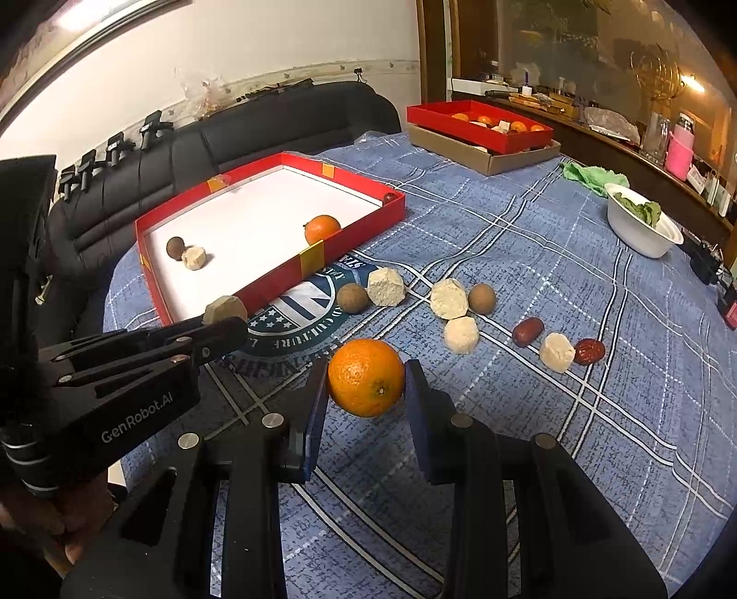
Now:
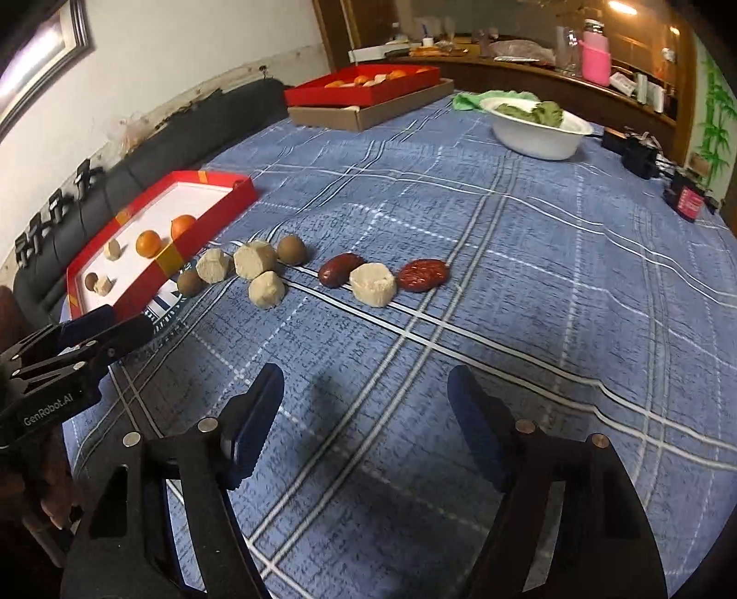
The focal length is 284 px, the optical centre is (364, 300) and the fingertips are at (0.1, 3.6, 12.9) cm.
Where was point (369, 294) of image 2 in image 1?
[560, 363]
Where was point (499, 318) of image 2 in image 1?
[628, 395]
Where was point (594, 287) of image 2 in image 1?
[676, 379]
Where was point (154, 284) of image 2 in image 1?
[287, 282]
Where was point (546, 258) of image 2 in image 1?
[651, 350]
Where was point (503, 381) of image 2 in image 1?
[630, 441]
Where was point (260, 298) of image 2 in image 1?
[464, 344]
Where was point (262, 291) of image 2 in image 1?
[467, 338]
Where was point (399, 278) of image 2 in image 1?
[578, 352]
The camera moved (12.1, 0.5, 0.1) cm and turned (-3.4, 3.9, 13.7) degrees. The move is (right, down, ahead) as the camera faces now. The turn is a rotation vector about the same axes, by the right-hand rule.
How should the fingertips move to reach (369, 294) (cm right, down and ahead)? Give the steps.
In image 1: (560, 363)
Lens distortion: too large to triangulate
Depth by eye ≈ 16.2 cm
Right of the camera = (x - centre x) · depth / focal length = (369 - 364) · 16.2 / 284 = 0.3 cm
Down from the camera = (y - centre y) · depth / focal length = (294 - 300) · 16.2 / 284 = -0.3 cm
From the fingertips = (right, down, depth) - fingertips = (0.3, -0.3, 16.2) - (0.1, 3.6, 12.9) = (0.2, -3.9, 3.3) cm
Between the fingers? no
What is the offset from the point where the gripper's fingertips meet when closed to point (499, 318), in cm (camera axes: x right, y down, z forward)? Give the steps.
In image 1: (628, 395)
Lens distortion: too large to triangulate
Depth by eye ≈ 14.6 cm
Right of the camera ≈ 7.5 cm
Down from the camera ≈ 1.0 cm
From the fingertips = (right, down, depth) - fingertips = (7.5, 1.0, 14.6) - (0.1, 3.6, 12.9) = (7.4, -2.6, 1.7) cm
Between the fingers? no
